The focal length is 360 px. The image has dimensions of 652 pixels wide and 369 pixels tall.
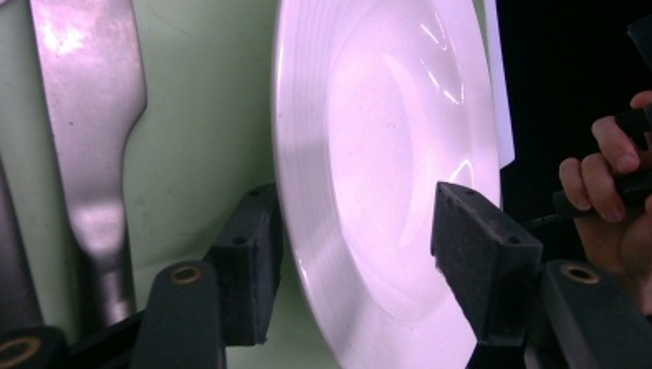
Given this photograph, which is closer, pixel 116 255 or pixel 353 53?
pixel 116 255

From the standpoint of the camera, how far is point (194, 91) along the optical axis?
0.105 meters

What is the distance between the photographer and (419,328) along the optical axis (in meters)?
0.150

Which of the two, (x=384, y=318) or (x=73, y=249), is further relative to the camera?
(x=384, y=318)

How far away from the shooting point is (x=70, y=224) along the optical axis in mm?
77

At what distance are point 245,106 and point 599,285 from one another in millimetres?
104

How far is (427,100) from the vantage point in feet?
0.685

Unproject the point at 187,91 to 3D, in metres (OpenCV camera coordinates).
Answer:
(-0.040, -0.027, 0.103)

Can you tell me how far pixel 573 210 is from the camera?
27.8 cm

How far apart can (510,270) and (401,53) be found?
0.145 meters

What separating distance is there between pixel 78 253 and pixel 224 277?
0.035 m

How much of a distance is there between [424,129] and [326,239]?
13.3 centimetres

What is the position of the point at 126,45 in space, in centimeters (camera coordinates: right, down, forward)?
(-4.9, -3.4, 8.8)

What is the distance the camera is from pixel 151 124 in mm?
94

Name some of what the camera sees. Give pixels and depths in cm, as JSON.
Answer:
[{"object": "cutlery handles", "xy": [110, 292], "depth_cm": 8.0}, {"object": "tray", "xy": [192, 111], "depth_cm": 10.4}, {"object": "plate", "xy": [376, 153], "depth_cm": 17.1}]

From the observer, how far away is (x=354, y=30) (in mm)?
152

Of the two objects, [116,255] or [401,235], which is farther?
[401,235]

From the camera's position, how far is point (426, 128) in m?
0.210
